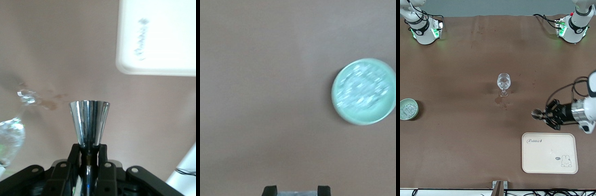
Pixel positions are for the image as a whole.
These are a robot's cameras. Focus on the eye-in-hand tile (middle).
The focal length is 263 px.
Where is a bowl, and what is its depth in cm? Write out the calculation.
Location: (366, 92)
Edges: (365, 58), (365, 125)
Size in the image = 125 - 58 = 67 px
True size ≈ 13.9 cm
Distance = focal length * true size / size in the image = 263 * 13.9 / 67 = 54.6 cm
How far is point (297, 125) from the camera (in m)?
0.60
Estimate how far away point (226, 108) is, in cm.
59.9
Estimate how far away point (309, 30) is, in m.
0.57
